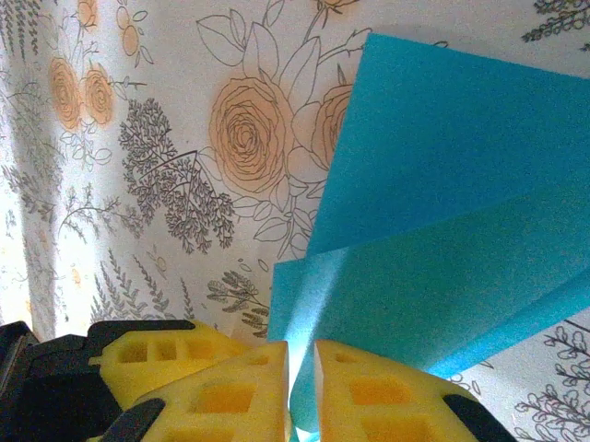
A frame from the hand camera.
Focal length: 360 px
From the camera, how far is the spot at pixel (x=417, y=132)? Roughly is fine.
3 inches

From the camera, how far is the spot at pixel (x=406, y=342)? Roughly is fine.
3 inches

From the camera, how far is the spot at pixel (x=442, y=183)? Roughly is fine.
3 inches

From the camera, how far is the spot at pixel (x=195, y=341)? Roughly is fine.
6 inches

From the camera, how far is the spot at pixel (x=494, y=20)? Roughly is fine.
3 inches

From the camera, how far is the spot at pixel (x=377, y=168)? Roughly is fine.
4 inches

